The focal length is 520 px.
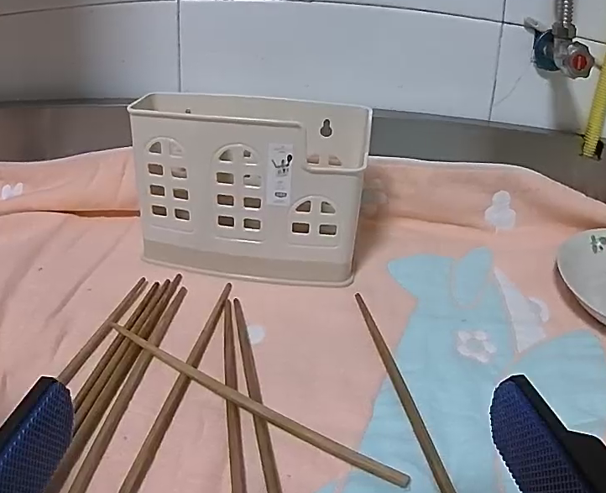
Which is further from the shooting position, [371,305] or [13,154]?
[13,154]

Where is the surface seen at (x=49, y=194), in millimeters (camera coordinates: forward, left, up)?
(503, 270, 55)

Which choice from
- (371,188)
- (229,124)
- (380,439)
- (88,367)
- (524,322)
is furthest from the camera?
(371,188)

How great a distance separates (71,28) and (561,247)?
21.79 inches

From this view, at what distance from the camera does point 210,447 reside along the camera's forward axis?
0.29m

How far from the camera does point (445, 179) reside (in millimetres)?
511

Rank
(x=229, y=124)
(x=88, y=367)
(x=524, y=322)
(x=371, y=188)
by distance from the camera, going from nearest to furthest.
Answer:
(x=88, y=367), (x=229, y=124), (x=524, y=322), (x=371, y=188)

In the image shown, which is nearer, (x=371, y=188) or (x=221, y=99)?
(x=221, y=99)

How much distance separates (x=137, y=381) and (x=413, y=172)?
1.091 ft

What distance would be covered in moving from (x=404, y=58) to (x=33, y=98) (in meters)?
0.42

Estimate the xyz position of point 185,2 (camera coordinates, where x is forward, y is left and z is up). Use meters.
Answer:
(0.470, 0.117, 0.246)

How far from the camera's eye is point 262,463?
0.911 feet

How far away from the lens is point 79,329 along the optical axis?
0.36m

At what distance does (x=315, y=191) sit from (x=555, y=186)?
27.9 centimetres

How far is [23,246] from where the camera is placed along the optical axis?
17.87 inches

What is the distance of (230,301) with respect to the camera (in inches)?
16.24

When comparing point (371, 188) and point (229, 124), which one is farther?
point (371, 188)

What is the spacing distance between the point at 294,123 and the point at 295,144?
0.02 meters

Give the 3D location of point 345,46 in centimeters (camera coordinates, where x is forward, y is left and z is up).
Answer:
(48.7, -4.4, 19.8)

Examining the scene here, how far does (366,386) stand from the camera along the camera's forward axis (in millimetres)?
339

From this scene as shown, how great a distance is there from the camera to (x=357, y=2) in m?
0.46

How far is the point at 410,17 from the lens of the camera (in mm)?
467

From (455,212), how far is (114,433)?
39.3 cm
